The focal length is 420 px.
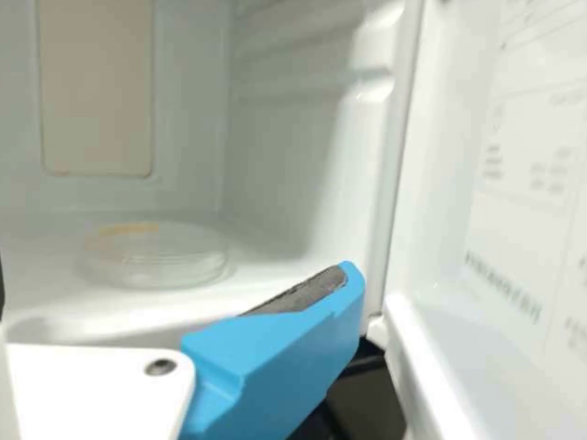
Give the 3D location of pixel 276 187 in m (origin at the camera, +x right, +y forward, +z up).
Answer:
(-0.016, 0.386, 0.030)

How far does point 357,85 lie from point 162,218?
0.804 ft

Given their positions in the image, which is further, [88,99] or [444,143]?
[88,99]

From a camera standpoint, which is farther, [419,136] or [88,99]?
[88,99]

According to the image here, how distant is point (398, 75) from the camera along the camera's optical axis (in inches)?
10.36

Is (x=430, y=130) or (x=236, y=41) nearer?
(x=430, y=130)

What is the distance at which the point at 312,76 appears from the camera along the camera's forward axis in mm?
332

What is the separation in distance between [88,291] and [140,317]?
1.98 inches

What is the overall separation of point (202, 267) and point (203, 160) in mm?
220

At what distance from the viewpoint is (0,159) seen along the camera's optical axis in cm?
38.3

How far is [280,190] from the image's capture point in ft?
1.24

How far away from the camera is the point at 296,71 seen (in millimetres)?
351

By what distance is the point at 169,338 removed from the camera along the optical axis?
0.22 metres

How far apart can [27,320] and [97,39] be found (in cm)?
29.5

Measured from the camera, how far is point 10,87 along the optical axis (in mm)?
375

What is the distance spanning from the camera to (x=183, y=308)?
0.759 ft

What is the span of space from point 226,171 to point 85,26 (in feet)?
0.62

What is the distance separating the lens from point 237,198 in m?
0.45

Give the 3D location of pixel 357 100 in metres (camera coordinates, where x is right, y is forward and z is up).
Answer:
(0.044, 0.289, 0.082)

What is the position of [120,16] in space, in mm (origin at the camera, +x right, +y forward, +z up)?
(-164, 398, 193)

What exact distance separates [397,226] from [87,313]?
0.19m
